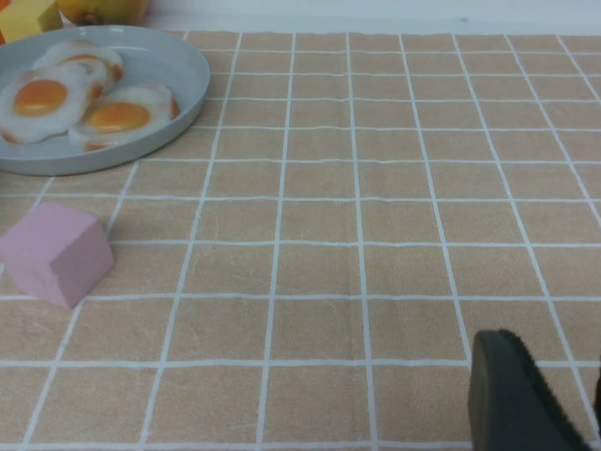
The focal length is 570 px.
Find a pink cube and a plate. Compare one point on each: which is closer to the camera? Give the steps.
Pink cube: at (53, 249), depth ≈ 26.6 cm
Plate: at (164, 61), depth ≈ 46.1 cm
Depths: 26.6 < 46.1
Answer: pink cube
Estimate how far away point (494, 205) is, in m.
0.346
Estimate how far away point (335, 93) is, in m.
0.442
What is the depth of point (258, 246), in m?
0.317
